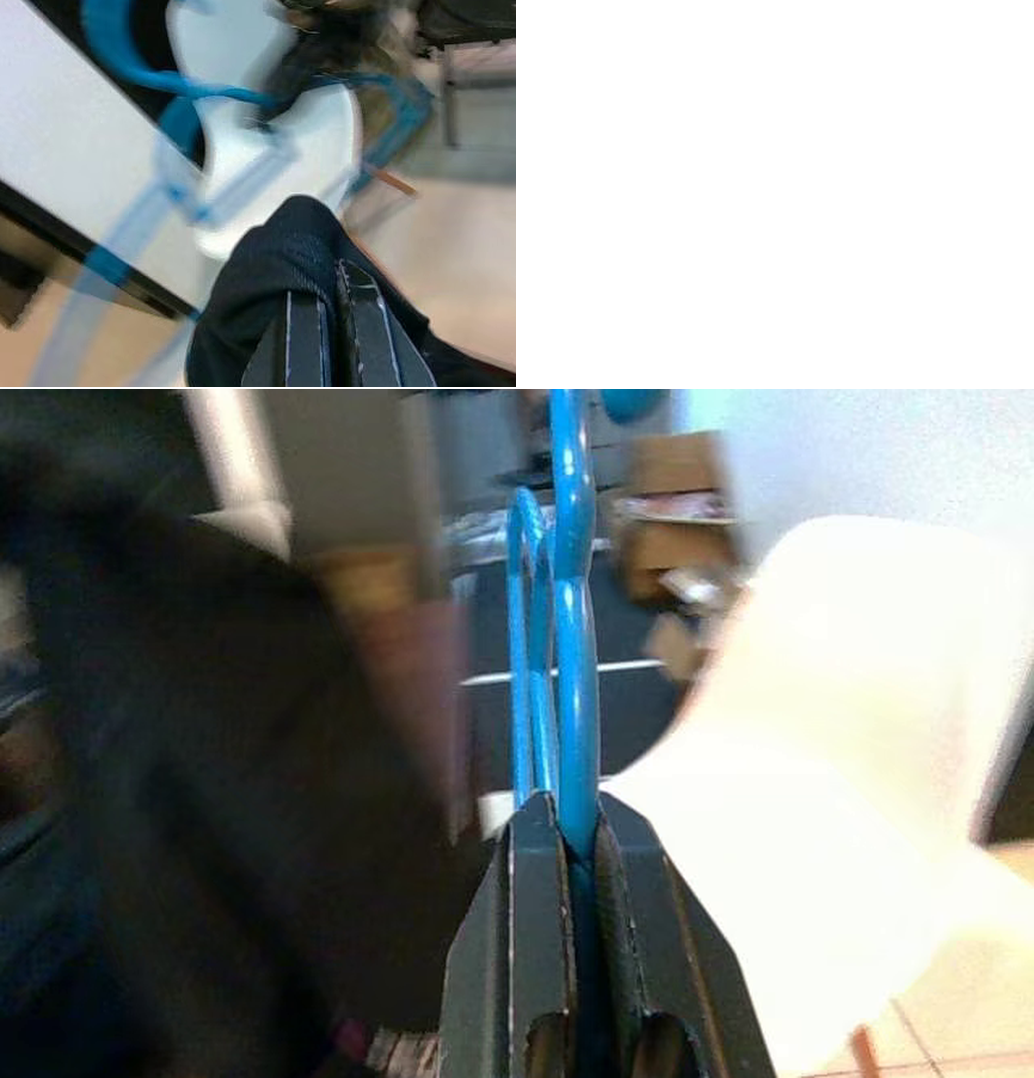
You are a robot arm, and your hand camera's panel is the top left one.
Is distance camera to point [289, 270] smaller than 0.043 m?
no

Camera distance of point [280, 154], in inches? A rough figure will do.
41 in or so.

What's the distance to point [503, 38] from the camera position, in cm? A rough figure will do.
89 cm from the camera.

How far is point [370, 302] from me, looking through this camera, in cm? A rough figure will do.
I'd estimate 9 cm.

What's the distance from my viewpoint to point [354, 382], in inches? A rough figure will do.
The camera is 3 in from point [354, 382].

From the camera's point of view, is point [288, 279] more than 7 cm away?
yes

